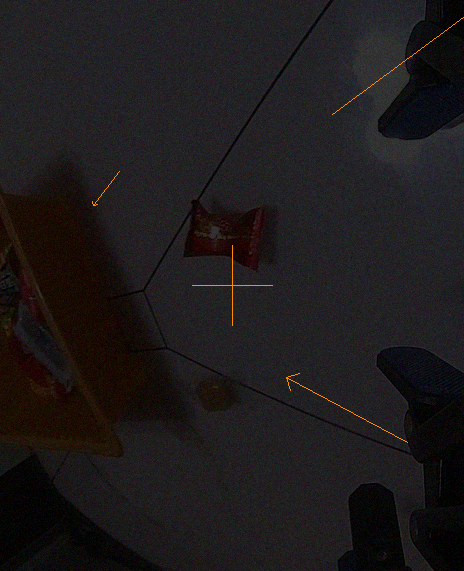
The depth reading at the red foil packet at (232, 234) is 9.6 inches.
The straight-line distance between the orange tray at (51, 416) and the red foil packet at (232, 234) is 11.5 inches.
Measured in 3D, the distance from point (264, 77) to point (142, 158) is 4.0 inches.
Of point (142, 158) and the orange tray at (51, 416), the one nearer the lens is point (142, 158).
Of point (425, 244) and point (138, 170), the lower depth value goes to point (425, 244).
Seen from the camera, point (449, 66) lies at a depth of 2.8 inches.
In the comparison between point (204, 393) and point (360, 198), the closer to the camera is point (360, 198).
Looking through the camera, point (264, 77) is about 8.6 inches away.
